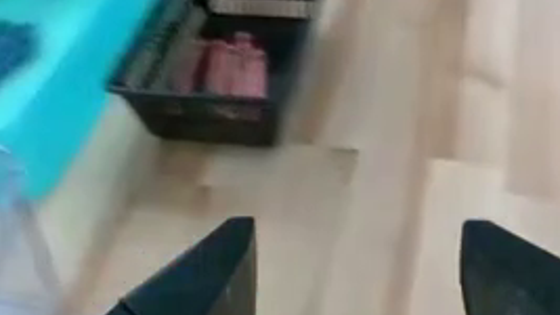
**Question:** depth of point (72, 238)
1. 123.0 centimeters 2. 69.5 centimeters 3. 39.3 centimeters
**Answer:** 3

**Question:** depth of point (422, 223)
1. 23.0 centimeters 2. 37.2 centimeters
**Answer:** 2

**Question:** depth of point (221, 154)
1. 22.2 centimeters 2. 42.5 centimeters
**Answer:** 2

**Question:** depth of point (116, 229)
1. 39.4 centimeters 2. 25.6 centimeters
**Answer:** 1

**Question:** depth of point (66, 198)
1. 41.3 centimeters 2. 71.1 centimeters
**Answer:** 1

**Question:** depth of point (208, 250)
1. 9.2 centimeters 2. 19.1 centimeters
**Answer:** 1

